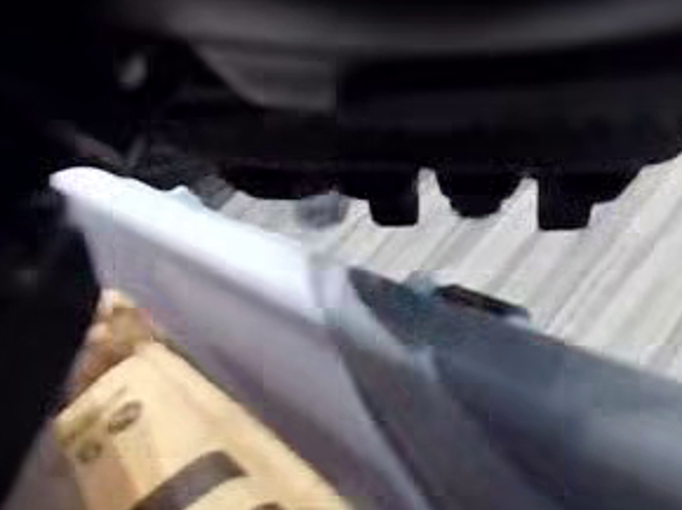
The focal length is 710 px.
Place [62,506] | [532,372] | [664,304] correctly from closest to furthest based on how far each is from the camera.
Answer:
[62,506] < [532,372] < [664,304]

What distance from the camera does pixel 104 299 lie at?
0.554 ft

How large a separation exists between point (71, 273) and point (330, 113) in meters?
0.026

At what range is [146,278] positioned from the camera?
192 millimetres

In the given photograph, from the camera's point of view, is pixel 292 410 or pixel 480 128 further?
pixel 292 410

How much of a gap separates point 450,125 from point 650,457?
0.059 meters

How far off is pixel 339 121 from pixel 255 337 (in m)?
0.098

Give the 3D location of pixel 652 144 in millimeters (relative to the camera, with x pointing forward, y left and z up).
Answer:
(74, -32, 11)

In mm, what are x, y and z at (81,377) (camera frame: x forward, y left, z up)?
(107, 39, -19)

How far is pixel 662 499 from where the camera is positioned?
9.2 cm

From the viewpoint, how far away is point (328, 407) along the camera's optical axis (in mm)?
140

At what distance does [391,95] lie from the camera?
0.063 meters

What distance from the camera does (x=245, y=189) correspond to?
0.096 meters

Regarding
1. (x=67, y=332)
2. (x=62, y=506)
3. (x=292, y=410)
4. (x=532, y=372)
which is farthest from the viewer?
(x=292, y=410)

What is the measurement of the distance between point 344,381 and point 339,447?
14 millimetres

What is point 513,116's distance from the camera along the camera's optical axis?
2.52 inches

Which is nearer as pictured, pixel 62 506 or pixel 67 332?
pixel 67 332

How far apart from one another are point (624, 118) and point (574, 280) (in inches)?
31.93

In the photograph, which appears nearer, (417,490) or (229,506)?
(229,506)

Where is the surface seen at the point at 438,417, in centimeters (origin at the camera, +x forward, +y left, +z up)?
(11.9, -1.7, -2.8)

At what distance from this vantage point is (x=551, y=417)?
105mm

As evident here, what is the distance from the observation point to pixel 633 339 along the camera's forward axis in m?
0.747

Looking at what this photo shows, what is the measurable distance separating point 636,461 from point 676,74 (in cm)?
5.7
